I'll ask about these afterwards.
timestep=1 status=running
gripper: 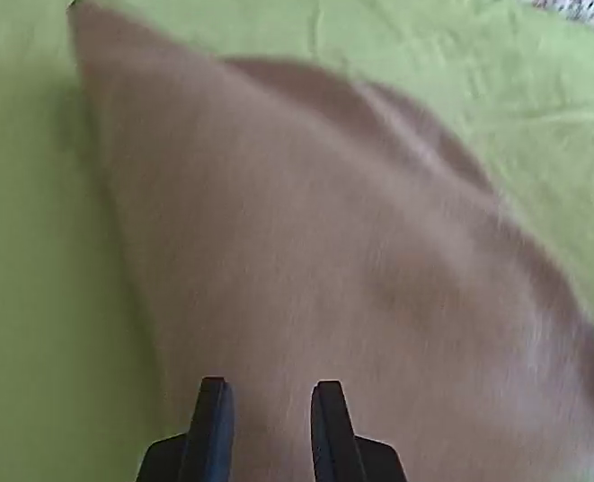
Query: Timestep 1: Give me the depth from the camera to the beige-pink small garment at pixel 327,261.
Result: 0.220 m, roughly.
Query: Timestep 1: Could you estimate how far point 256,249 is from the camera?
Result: 0.210 m from the camera.
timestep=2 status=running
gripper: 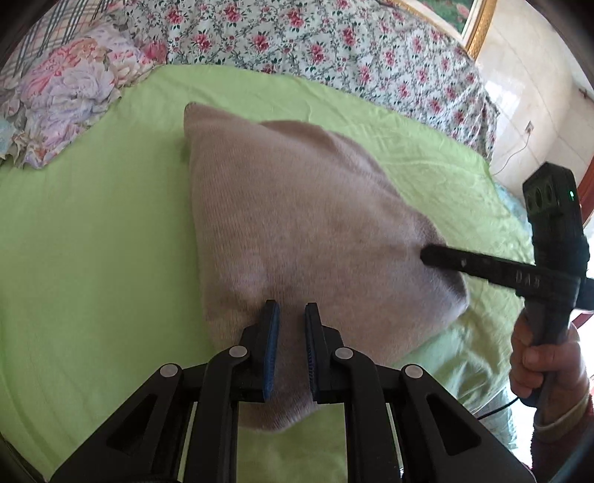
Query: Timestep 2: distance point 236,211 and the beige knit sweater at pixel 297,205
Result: Best guess: 0.042 m.
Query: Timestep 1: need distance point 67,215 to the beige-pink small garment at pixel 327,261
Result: The distance is about 0.139 m.
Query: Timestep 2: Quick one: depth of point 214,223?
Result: Maybe 0.135 m.
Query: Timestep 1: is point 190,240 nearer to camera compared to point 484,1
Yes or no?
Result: Yes
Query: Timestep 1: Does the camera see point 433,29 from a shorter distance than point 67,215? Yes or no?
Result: No
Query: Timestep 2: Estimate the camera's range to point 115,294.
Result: Estimated at 0.126 m.
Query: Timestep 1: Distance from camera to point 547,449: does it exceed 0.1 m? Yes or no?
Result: Yes
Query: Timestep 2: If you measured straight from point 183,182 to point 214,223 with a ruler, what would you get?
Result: Somewhere around 0.116 m.
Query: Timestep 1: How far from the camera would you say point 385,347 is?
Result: The depth is 0.207 m.
